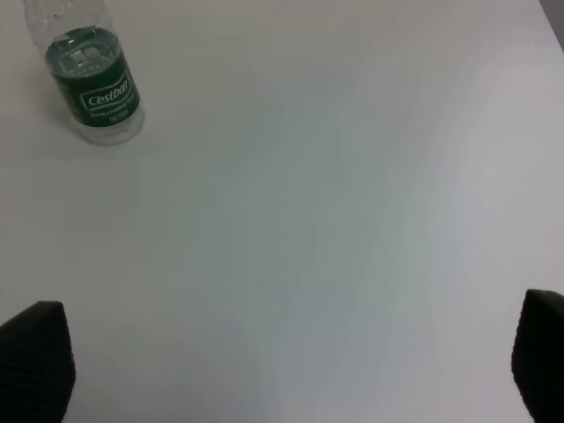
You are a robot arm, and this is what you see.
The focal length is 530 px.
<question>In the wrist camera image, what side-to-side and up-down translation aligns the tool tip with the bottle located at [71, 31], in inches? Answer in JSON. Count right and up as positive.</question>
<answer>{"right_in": -5.6, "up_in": 2.0}</answer>
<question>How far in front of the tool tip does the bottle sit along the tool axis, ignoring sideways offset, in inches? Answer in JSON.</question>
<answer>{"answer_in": 10.9}</answer>
